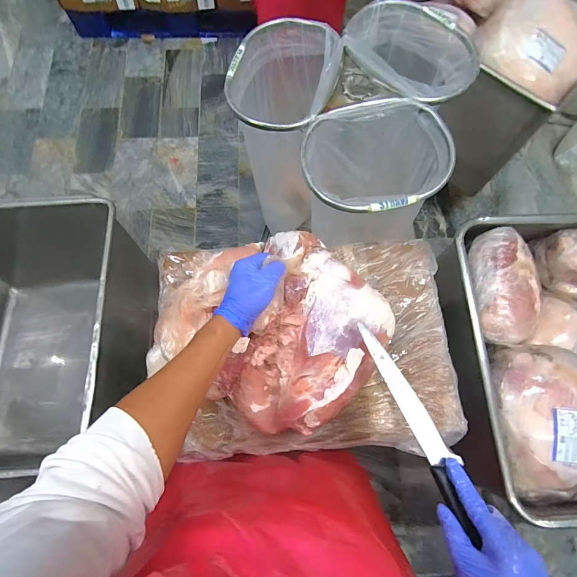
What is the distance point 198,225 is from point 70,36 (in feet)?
3.761

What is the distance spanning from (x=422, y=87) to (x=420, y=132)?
101 mm

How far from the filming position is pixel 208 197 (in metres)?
1.582

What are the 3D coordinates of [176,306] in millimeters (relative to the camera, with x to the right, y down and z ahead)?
(-182, 29, 567)

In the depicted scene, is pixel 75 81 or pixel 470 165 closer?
pixel 470 165

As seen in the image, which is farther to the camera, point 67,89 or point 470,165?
point 67,89

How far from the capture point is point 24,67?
1.639 metres

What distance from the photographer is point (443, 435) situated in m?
0.652

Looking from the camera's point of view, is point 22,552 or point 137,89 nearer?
point 22,552

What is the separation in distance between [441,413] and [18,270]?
142.2 centimetres

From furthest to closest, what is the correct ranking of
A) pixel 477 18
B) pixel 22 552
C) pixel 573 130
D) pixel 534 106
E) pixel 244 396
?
pixel 573 130 > pixel 477 18 > pixel 534 106 > pixel 244 396 > pixel 22 552

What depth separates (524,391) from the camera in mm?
735

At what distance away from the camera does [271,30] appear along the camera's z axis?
2.962ft

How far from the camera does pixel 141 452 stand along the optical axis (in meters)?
0.334

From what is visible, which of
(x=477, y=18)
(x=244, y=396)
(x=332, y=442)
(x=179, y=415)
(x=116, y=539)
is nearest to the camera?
(x=116, y=539)

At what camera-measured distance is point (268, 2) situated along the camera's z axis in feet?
3.989

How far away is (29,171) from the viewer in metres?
1.545

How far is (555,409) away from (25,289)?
5.342ft

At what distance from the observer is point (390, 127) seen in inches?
33.49

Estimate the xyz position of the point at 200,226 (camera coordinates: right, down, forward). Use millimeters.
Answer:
(-395, -276, 1553)

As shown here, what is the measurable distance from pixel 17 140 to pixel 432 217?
6.220ft

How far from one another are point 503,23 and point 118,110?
156.1cm

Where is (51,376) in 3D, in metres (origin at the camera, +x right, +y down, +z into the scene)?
(-0.842, 0.312, 1.228)
